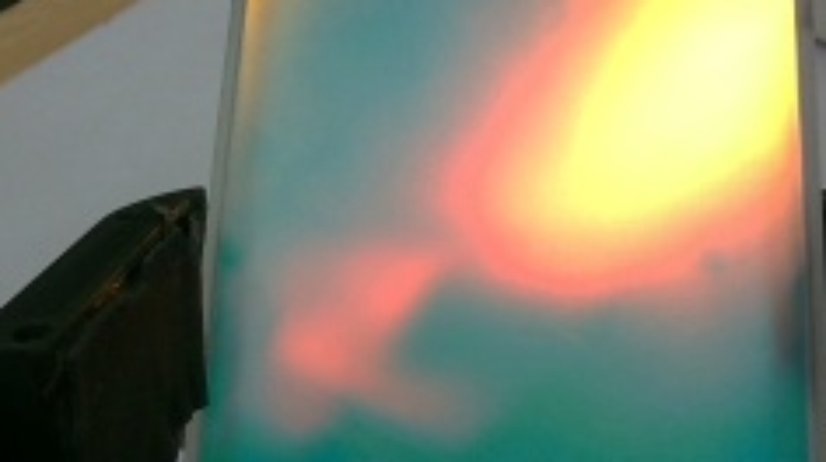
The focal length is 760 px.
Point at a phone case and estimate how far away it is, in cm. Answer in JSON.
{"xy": [512, 194], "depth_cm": 8.2}
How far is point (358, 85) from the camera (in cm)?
8.4
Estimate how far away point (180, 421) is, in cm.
8.1
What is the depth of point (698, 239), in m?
0.082
